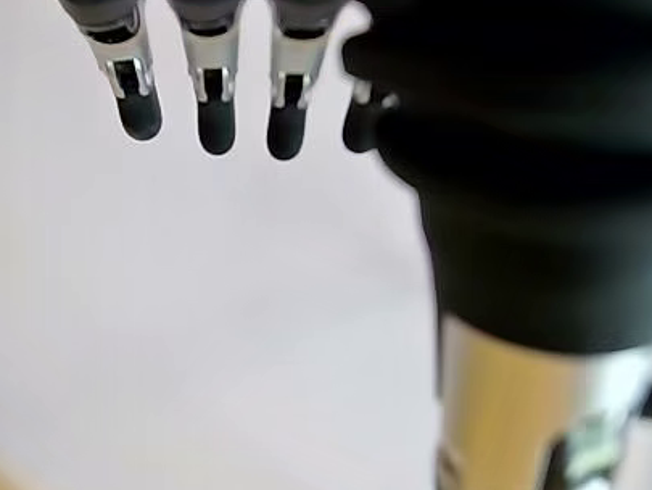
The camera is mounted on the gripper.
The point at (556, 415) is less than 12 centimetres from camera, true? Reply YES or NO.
YES
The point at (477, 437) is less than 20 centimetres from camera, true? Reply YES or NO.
YES
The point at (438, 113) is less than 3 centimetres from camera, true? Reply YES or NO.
NO
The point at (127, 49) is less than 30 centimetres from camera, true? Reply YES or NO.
YES
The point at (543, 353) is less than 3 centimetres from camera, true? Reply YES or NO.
NO
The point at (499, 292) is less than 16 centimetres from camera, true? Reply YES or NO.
YES
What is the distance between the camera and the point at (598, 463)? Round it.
8 centimetres or so.
